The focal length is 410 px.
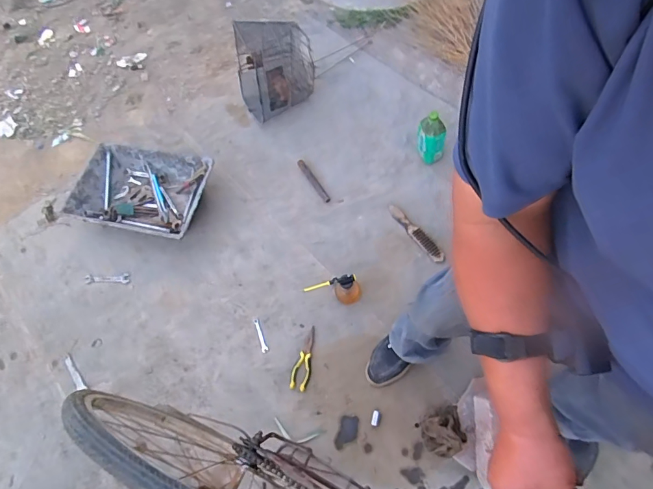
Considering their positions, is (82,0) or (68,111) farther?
(82,0)

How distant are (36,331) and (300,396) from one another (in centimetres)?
88.9

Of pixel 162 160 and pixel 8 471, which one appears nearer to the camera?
pixel 8 471

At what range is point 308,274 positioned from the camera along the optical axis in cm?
133.8

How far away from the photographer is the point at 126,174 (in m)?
1.54

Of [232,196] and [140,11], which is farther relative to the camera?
[140,11]

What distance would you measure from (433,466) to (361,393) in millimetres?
261

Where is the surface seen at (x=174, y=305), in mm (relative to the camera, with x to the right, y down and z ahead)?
(-488, 198, 1329)

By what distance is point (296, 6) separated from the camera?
1828 millimetres

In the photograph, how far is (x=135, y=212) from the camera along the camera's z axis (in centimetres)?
149.4

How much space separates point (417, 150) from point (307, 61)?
21.76 inches

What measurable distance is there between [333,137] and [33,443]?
1355 millimetres

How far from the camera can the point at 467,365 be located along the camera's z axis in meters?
1.20

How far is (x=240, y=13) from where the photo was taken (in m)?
1.92

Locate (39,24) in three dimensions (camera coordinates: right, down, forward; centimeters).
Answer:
(-146.4, -112.3, 210.3)

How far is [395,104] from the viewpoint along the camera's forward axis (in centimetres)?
157.3

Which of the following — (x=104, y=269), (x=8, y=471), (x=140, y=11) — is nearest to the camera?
(x=8, y=471)

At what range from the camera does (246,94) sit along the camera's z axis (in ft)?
5.48

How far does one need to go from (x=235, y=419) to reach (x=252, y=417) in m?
0.05

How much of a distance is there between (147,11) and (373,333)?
6.301 feet

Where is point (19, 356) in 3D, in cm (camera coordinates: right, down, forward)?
(-96.2, 35.1, 129.5)

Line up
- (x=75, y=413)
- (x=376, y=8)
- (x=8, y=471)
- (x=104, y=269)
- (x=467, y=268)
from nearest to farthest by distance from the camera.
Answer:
(x=467, y=268) → (x=75, y=413) → (x=8, y=471) → (x=104, y=269) → (x=376, y=8)

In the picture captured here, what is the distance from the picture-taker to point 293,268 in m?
1.35
